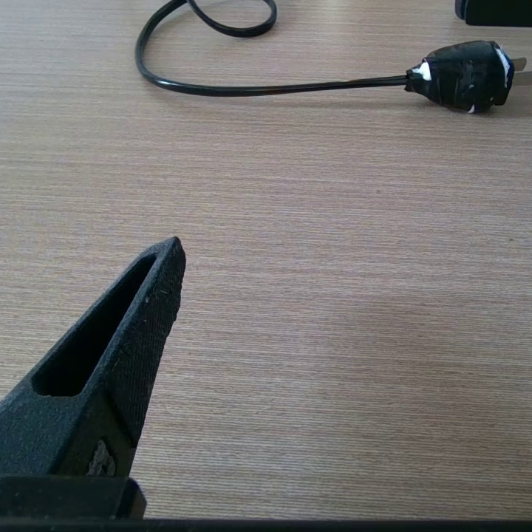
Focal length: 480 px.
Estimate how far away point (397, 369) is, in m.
0.144
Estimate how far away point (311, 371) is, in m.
0.144
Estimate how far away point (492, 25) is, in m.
0.289
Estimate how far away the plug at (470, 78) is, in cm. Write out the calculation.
Physical size ~ 3.2 cm
Edge pixels: (464, 42), (477, 112)
Apparent size = sqrt((477 - 464)**2 + (112 - 42)**2) = 71 px
Depth = focal length * physical size / apparent size = 480 * 3.2 / 71 = 21.6 cm
